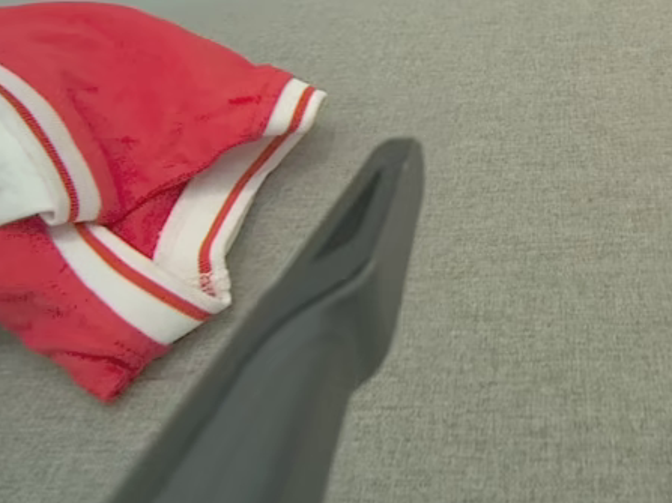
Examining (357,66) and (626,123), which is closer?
(626,123)

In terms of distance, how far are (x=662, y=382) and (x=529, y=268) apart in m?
0.056

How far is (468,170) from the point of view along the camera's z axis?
27.0cm

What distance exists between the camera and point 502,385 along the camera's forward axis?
20.7cm

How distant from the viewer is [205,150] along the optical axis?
10.64 inches

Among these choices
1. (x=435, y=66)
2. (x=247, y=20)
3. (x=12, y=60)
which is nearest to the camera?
(x=12, y=60)

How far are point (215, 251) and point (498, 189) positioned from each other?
0.094 meters

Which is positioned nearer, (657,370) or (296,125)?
(657,370)

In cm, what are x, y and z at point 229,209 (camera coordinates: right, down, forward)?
(-3.5, -1.5, 27.4)

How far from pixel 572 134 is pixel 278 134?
108 millimetres

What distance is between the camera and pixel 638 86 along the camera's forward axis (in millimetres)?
275

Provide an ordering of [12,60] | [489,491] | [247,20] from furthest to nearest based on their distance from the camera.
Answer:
[247,20]
[12,60]
[489,491]

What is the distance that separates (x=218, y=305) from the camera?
24.7 cm

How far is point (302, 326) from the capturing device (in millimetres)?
85

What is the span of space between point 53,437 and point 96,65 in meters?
0.118

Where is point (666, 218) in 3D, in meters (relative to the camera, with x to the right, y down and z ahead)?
(0.105, -0.009, 0.225)

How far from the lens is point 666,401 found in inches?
7.40

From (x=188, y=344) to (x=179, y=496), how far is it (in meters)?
0.185

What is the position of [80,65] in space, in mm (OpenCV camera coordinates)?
(-84, -63, 269)

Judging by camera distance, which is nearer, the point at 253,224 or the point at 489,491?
the point at 489,491

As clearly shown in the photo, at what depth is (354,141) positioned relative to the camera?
0.302 m

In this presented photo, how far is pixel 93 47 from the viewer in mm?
274

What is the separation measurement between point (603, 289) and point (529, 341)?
0.092 ft
